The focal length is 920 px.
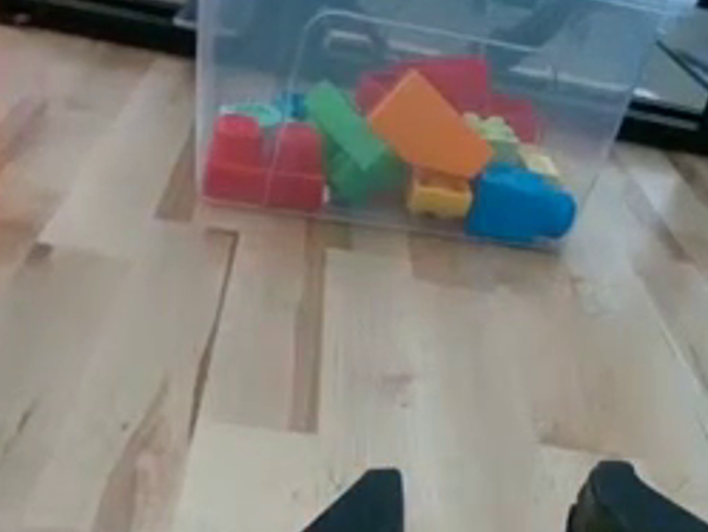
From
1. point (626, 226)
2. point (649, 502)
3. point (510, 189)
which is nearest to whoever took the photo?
point (649, 502)

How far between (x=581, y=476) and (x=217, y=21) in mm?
264

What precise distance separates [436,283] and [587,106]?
0.12m

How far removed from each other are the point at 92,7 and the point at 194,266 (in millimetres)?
366

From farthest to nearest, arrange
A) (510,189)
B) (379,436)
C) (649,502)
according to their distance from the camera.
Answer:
(510,189) → (379,436) → (649,502)

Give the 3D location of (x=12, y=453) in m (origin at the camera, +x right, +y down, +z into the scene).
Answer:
(-0.110, 0.061, 0.298)

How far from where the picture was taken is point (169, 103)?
612 mm

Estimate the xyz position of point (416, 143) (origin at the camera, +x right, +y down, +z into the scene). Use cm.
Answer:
(3.3, -6.3, 48.4)

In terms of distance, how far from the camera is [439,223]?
50.9 cm

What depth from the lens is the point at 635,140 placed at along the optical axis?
2.463 ft

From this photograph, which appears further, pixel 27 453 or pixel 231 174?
pixel 231 174

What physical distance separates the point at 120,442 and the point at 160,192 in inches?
8.18

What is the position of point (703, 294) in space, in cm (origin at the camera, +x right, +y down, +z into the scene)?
(19.8, 1.6, 51.1)

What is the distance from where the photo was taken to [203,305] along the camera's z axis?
400mm

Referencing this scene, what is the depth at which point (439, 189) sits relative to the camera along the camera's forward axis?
1.632ft

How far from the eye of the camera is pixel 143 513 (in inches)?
11.19

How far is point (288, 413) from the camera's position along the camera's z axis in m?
0.34

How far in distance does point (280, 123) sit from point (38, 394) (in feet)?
0.66

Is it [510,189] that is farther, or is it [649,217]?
[649,217]

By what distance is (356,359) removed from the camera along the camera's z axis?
0.39 metres

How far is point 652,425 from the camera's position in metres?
0.38

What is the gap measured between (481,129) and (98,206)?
19.7cm

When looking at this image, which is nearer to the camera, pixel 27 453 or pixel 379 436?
pixel 27 453
